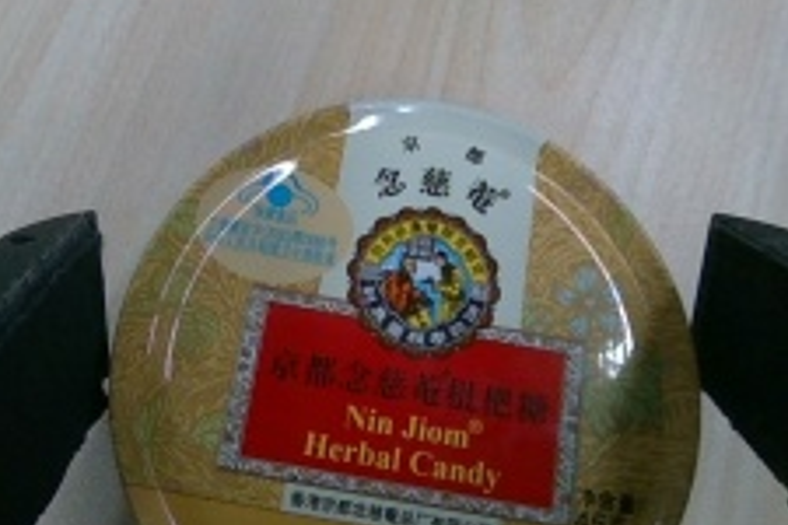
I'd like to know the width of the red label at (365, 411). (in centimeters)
1.4 centimeters
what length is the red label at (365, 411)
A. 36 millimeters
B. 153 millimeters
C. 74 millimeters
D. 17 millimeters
A
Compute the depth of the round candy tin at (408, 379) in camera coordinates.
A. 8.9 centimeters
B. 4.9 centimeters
A
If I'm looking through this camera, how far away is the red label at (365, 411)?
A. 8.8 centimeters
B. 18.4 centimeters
A
